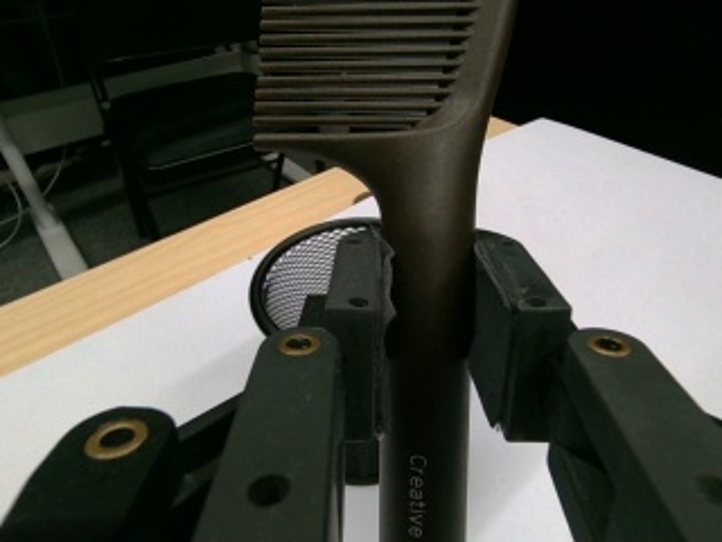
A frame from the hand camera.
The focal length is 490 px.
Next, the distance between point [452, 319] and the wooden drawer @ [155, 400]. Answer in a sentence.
This image doesn't seem to have a wooden drawer in it.
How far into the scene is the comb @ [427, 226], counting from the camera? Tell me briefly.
0.094 metres from the camera.
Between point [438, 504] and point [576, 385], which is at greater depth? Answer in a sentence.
My answer is point [438, 504].
